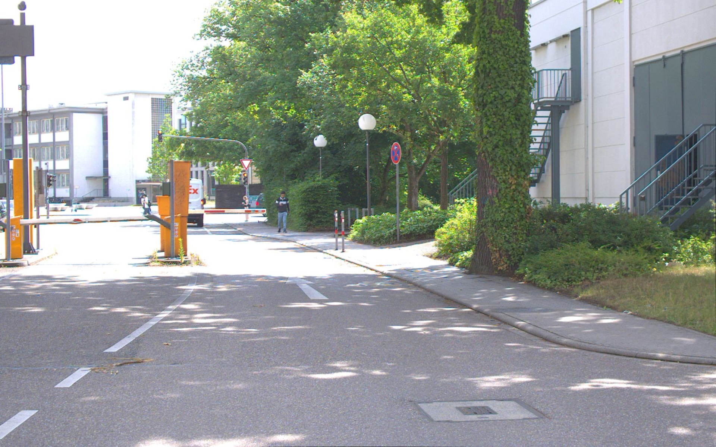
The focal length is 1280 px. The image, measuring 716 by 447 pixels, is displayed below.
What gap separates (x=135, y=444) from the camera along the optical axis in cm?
768

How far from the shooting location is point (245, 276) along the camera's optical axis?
21.7 m

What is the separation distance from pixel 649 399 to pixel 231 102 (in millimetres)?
63313

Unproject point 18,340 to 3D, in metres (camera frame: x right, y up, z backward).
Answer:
(-3.33, -1.19, -12.64)

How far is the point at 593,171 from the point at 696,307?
25.1m

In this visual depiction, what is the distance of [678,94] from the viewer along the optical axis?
3316 cm

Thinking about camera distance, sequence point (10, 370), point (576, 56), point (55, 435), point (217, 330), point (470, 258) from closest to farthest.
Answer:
1. point (55, 435)
2. point (10, 370)
3. point (217, 330)
4. point (470, 258)
5. point (576, 56)

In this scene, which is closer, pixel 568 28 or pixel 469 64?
pixel 469 64

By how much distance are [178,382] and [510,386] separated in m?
2.58

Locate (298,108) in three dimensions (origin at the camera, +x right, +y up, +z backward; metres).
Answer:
(-3.13, 5.95, -69.58)

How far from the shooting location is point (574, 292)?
17.8m

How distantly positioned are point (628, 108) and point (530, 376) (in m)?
27.7

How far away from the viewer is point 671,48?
33546 mm

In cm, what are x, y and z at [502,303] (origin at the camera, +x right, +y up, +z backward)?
(190, -109, -1653)

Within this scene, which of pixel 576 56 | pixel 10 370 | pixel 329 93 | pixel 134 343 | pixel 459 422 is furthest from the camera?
pixel 329 93

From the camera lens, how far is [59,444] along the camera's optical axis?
7630mm

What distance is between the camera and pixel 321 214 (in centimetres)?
5234

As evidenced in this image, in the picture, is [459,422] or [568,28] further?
[568,28]

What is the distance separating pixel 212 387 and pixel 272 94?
167 ft

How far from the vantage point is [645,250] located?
63.6 ft

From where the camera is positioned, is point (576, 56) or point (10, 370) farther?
point (576, 56)

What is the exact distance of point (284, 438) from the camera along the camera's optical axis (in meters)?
7.74

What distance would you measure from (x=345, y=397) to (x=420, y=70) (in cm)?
3251
